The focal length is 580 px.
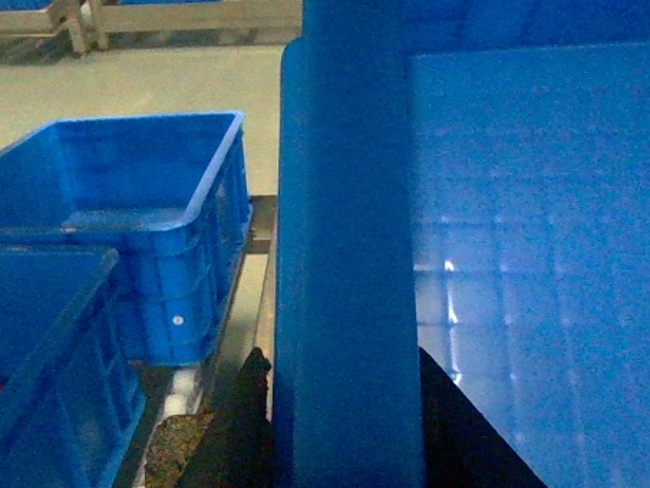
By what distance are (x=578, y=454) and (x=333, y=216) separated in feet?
0.590

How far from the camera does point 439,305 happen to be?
24.2 cm

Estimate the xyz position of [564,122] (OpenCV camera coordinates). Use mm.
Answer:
(107, -55, 266)

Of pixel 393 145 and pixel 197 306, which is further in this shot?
pixel 197 306

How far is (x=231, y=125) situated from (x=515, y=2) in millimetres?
623

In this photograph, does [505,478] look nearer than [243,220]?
Yes

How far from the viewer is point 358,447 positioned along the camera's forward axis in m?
0.070

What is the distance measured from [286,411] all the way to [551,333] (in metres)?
0.180

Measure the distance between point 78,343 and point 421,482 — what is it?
1.259ft

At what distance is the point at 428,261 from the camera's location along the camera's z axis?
0.820ft

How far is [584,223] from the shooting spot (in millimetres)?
246

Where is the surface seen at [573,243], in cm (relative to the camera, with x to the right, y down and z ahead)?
(10.1, 0.0, 24.3)

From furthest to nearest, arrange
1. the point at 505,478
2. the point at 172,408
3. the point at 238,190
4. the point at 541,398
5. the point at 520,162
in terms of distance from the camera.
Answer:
the point at 238,190 → the point at 172,408 → the point at 520,162 → the point at 541,398 → the point at 505,478

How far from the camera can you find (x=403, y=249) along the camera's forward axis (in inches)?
3.16

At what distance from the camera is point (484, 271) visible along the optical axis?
0.243m

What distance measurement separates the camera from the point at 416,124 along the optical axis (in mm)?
272

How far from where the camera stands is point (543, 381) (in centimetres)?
22.4

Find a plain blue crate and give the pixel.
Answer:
(89, 228)
